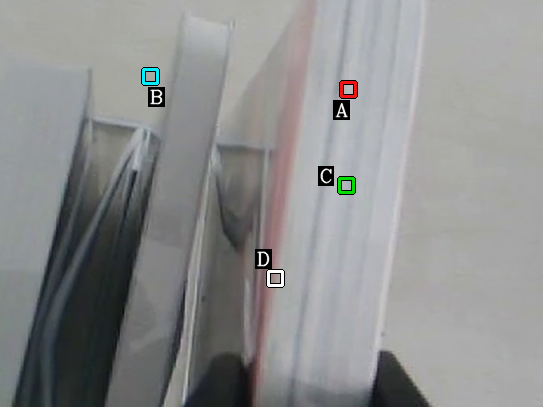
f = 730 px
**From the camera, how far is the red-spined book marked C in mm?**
I'd say 95 mm.

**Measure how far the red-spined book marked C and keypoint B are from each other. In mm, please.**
About 301 mm, straight-line.

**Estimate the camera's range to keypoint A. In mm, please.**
Its depth is about 97 mm.

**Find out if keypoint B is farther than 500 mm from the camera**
nope

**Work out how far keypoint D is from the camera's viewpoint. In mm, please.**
94 mm or so.

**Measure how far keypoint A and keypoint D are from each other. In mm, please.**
Close to 27 mm.

